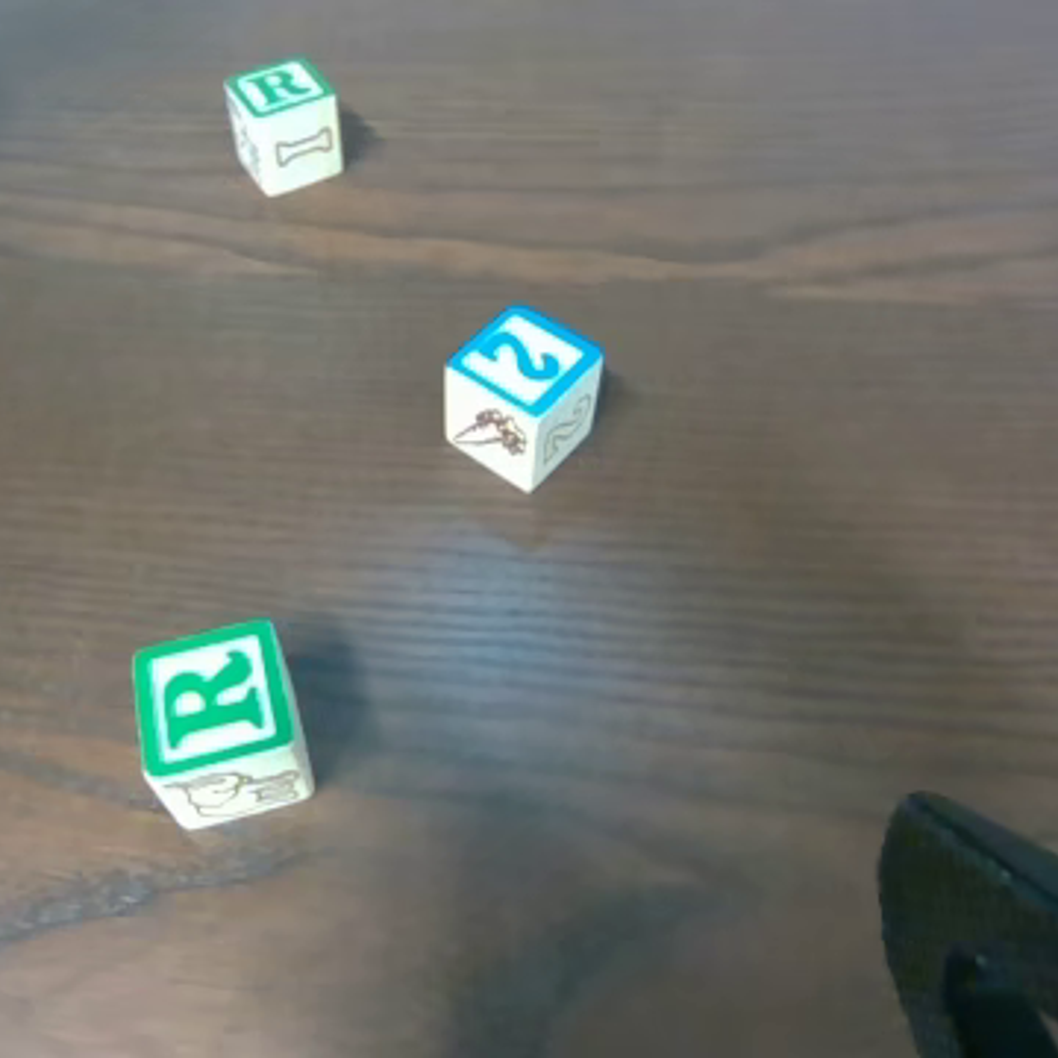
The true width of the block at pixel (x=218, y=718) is 3.0 cm.
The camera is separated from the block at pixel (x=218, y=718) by 18.8 cm.
